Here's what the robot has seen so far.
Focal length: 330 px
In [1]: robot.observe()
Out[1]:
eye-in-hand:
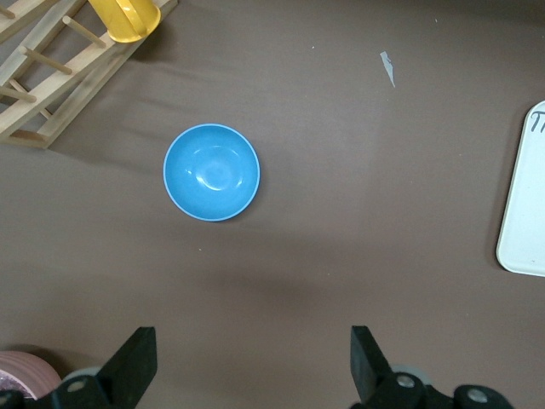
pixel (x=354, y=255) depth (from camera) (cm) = 52.1
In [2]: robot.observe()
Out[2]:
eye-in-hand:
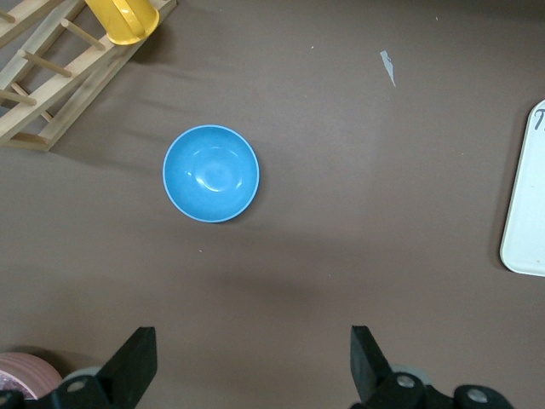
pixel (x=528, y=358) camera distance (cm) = 52.4
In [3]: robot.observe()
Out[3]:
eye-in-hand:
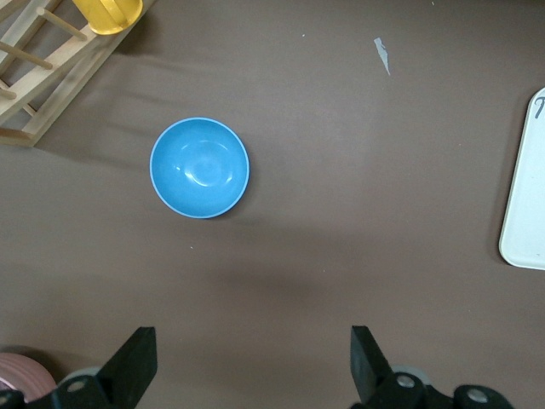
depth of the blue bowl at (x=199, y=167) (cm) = 48.4
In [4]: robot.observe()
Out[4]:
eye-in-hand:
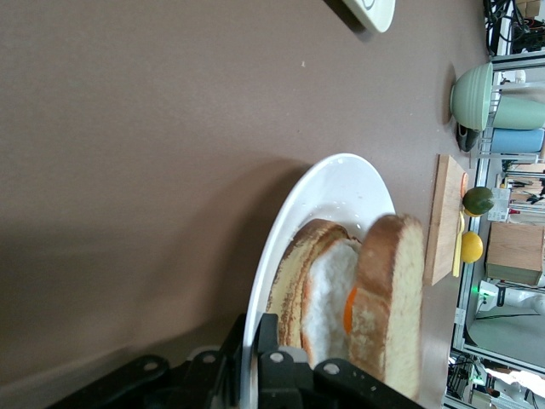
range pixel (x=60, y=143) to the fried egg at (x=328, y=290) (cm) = 14.0
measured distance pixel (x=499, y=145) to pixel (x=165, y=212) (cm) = 100.6
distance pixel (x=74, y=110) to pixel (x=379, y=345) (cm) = 16.1
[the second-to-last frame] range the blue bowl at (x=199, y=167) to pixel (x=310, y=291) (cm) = 25.3
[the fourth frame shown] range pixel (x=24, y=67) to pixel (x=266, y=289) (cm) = 11.9
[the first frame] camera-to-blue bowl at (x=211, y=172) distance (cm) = 49.9
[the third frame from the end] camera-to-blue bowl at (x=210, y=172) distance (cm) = 49.8
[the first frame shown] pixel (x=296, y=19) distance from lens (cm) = 48.8
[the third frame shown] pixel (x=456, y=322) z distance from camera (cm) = 51.1
